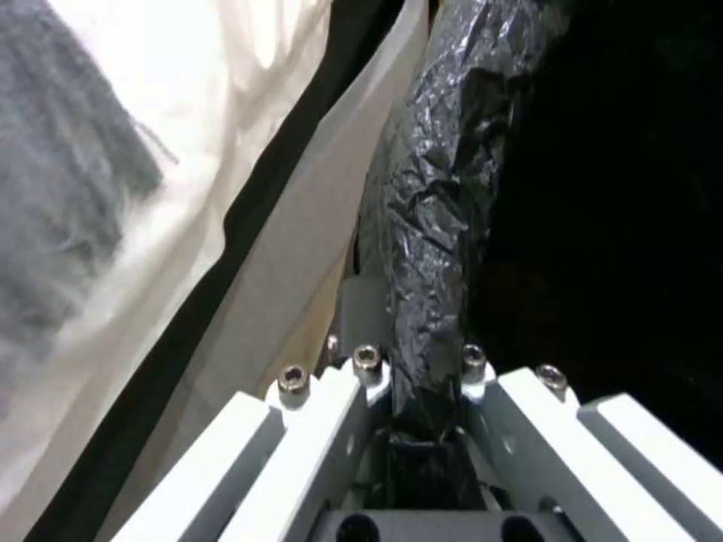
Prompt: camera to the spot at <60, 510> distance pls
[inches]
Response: 10.9

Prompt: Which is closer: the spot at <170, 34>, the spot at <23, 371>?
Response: spot at <23, 371>

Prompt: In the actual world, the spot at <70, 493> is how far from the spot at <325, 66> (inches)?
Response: 21.6

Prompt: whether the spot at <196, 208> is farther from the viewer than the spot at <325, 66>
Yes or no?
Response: No.

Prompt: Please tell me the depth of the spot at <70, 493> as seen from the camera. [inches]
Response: 11.2

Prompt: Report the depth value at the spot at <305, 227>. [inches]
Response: 24.1

